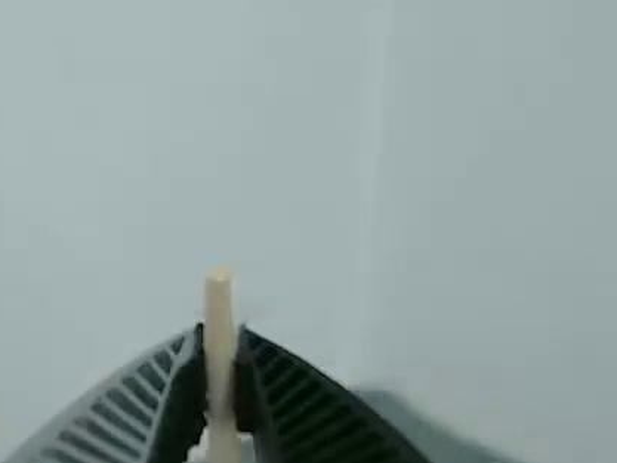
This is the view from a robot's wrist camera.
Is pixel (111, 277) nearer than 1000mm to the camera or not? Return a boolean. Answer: True
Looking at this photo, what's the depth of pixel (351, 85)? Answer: About 67.3cm.
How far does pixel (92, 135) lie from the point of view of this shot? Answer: About 46.0cm.
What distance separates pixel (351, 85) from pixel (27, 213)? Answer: About 35.8cm.
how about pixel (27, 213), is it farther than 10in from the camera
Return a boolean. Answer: True
